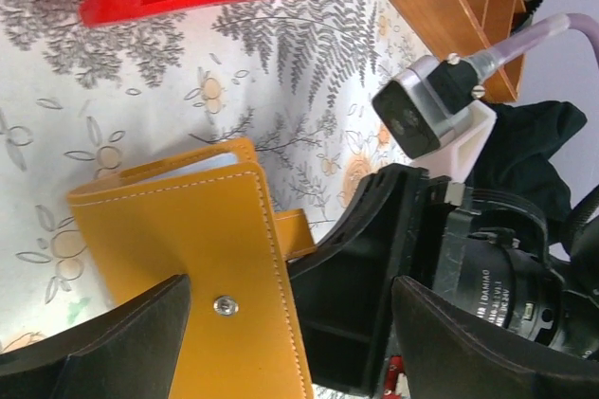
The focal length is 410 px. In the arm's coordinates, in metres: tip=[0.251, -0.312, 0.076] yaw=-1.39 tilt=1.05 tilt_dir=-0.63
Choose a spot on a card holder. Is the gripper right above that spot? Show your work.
Card holder: at (176, 217)
Going straight down, the gripper lands at: (174, 249)
Offset right in the picture ~ -0.027 m
Offset up in the picture ~ 0.025 m
Picture right, in the arm's axes = (cos(yaw), sin(yaw)) = (cos(-1.39), sin(-1.39)) = (0.180, -0.984)
Picture up, in the arm's axes = (-sin(yaw), cos(yaw)) = (0.984, 0.180)
Move = offset right * picture right + offset up * picture up = -0.027 * (0.180, -0.984) + 0.025 * (0.984, 0.180) = (0.020, 0.031) m
Target = tip + move = (0.251, -0.312) + (0.020, 0.031) = (0.271, -0.281) m
Distance to move = sqrt(0.020**2 + 0.031**2) = 0.037 m
Lined up (within 0.02 m)? 0.037 >= 0.02, so no
